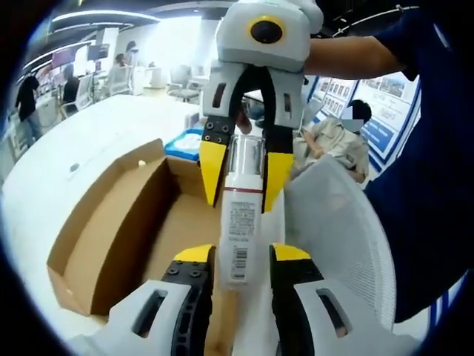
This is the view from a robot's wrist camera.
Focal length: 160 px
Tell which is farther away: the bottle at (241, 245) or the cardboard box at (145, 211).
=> The cardboard box.
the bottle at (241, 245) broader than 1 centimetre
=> Yes.
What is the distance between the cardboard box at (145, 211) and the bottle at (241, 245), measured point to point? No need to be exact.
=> Around 19 centimetres.
